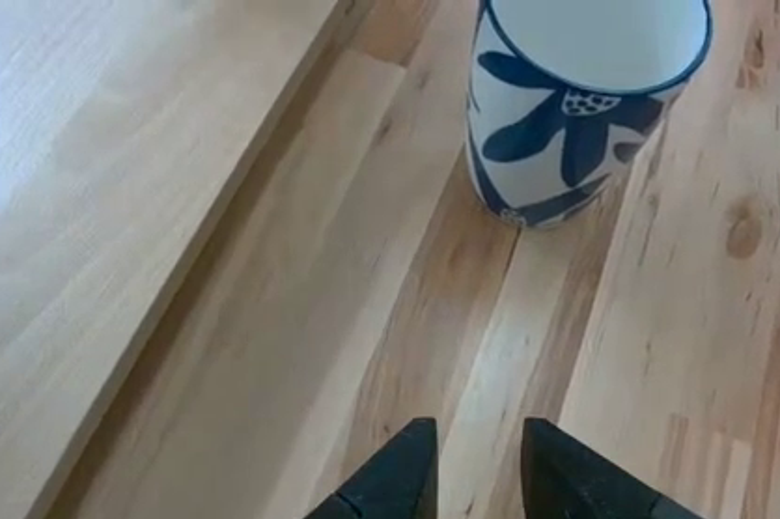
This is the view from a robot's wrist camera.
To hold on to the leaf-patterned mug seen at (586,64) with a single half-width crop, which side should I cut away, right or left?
left
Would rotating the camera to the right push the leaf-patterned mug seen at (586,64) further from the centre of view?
no
